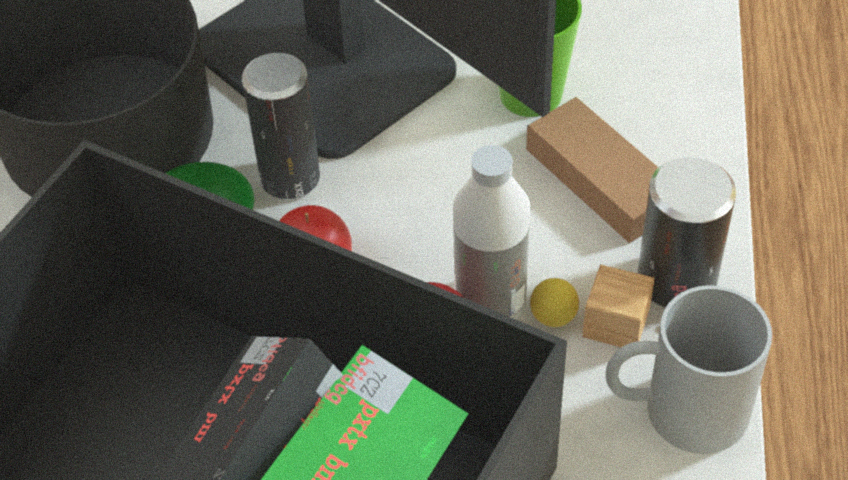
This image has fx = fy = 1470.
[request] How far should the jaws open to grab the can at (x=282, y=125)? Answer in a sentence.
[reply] The real width of the can at (x=282, y=125) is roughly 2.0 inches.
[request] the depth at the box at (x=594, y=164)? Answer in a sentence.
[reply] The distance from the camera to the box at (x=594, y=164) is 49.6 inches.
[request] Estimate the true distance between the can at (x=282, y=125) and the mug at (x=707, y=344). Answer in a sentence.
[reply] The can at (x=282, y=125) and the mug at (x=707, y=344) are 15.2 inches apart.
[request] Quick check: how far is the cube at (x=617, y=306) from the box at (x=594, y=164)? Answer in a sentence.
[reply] A straight line from the cube at (x=617, y=306) to the box at (x=594, y=164) would be 6.2 inches long.
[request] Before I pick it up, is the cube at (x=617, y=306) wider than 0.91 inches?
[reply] Yes.
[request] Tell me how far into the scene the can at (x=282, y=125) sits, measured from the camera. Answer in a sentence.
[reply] The can at (x=282, y=125) has a depth from the camera of 47.6 inches.
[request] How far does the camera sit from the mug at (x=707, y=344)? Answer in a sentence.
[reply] The distance between the lens and the mug at (x=707, y=344) is 44.7 inches.
